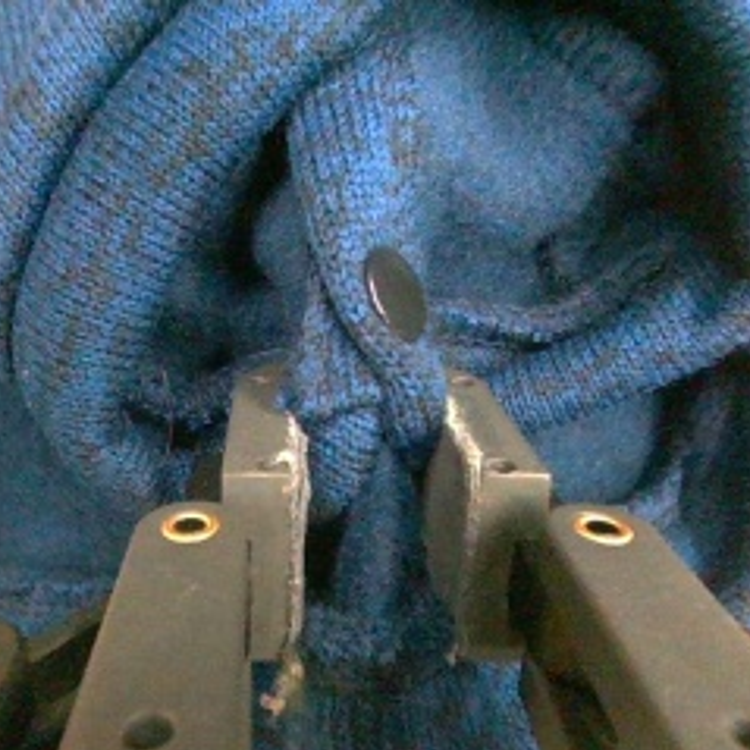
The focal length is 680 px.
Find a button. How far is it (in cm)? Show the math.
Pixel: (393, 293)
Endpoints: (371, 256), (421, 332)
Apparent size = √((421 - 371)² + (332 - 256)²) = 91 px
Physical size ≈ 1.2 cm
Depth = focal length · physical size / apparent size = 680 · 1.2 / 91 = 9.0 cm
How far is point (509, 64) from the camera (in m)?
0.097
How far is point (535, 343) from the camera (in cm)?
10.4
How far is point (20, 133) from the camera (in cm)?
8.2
